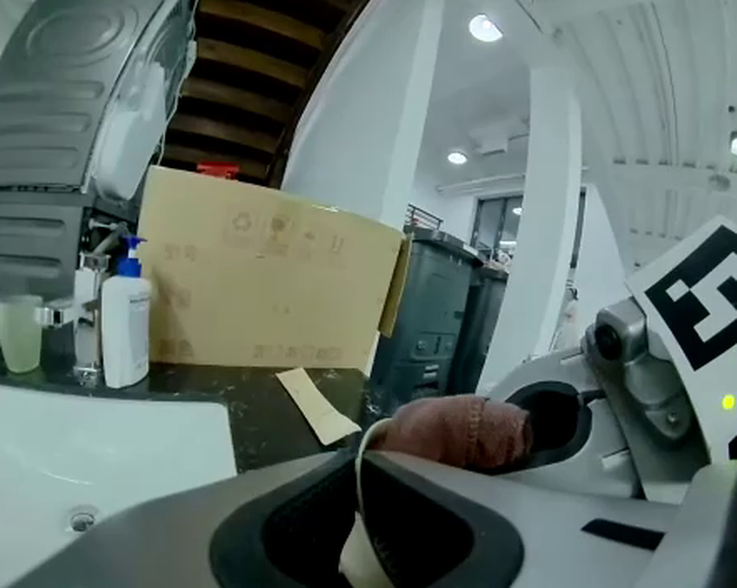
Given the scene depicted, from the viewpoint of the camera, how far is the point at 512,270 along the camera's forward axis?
4.134 feet

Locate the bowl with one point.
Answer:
(369,560)

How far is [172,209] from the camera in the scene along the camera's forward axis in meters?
0.334

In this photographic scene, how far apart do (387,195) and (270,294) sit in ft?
1.703

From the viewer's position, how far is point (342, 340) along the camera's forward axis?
56.8cm

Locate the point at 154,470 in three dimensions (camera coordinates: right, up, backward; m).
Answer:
(-0.195, -0.155, -0.148)

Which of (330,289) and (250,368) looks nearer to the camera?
(250,368)

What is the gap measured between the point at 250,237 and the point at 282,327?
0.599 feet

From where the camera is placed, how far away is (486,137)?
186.95 inches

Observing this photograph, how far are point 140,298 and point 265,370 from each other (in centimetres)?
24.5

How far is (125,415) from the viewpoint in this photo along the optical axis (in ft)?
0.670

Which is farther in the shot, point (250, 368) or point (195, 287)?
point (250, 368)

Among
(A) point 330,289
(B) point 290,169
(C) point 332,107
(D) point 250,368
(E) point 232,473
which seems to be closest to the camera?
(E) point 232,473

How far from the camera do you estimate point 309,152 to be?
5.501 feet

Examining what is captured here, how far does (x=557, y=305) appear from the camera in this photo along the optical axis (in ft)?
3.731

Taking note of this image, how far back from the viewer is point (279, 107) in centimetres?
157.2

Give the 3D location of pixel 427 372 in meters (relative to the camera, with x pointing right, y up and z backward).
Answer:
(0.290, -0.373, -1.162)

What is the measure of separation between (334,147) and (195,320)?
1198 mm
